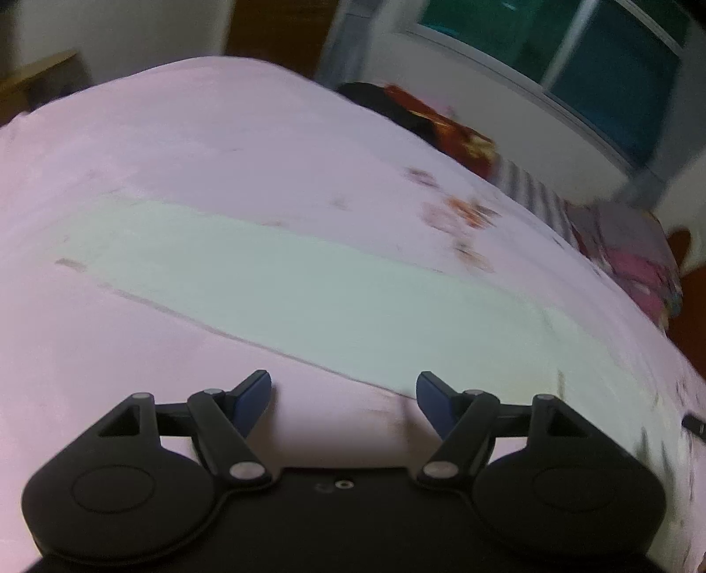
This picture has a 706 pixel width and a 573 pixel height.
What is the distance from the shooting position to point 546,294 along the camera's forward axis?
31.9cm

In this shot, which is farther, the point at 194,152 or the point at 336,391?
the point at 194,152

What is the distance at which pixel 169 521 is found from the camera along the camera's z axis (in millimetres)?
40

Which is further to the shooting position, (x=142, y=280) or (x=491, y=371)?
(x=491, y=371)

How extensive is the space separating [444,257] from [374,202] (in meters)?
0.086

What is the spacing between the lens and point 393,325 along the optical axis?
0.226 meters

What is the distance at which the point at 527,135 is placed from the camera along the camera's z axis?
143.3 centimetres

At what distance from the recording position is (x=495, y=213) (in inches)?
15.16

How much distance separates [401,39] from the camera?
4.516 ft

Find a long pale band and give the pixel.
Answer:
(308,287)

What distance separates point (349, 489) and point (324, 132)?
39.8 centimetres

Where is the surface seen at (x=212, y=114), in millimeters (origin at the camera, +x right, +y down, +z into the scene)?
(-164, -225, 332)

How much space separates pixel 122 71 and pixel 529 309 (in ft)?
7.602

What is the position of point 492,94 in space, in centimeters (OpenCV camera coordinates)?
(79.0, -109.7, 138.7)

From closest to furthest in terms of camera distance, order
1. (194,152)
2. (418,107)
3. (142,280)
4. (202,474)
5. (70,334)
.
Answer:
(202,474), (70,334), (142,280), (194,152), (418,107)

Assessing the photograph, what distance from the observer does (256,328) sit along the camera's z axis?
0.192 m

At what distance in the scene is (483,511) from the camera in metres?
0.045

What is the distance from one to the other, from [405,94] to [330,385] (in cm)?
146.4
